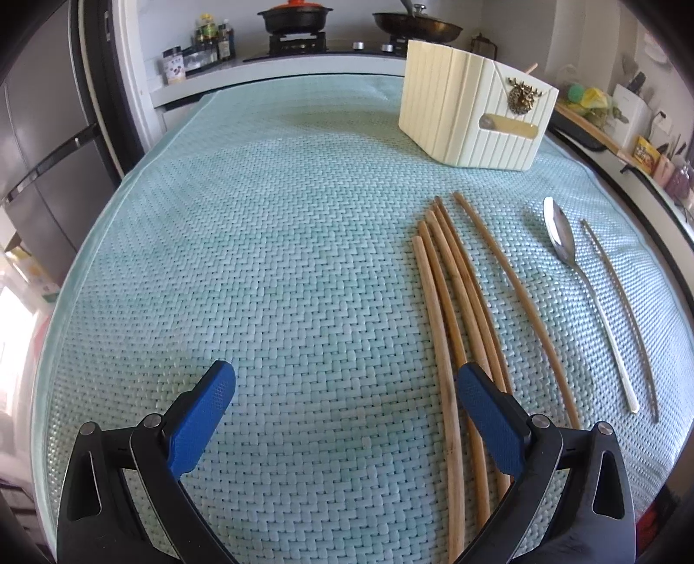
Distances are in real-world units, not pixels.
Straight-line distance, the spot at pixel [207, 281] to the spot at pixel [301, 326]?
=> Roughly 70 mm in a straight line.
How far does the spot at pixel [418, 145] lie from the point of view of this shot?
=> The spot at pixel [418, 145] sits about 263 mm away.
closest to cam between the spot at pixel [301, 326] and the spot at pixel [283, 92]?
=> Pretty sure it's the spot at pixel [301, 326].
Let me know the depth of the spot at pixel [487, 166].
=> 247 mm from the camera.
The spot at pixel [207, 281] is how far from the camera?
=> Around 152 mm.
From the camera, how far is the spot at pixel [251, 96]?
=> About 411 mm from the camera.
